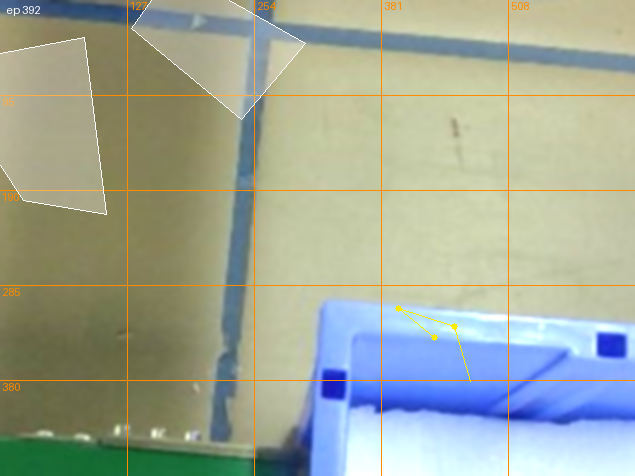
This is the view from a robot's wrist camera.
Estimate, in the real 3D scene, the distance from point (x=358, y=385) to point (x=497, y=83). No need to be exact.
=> 19 centimeters
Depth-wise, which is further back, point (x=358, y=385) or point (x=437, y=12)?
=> Point (x=437, y=12)
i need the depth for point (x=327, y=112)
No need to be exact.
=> 53 centimeters
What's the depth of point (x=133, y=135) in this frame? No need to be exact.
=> 52 centimeters
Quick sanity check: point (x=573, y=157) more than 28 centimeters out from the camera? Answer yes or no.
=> Yes
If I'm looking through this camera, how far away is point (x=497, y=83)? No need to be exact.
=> 54 centimeters
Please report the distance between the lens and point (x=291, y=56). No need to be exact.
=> 54 centimeters
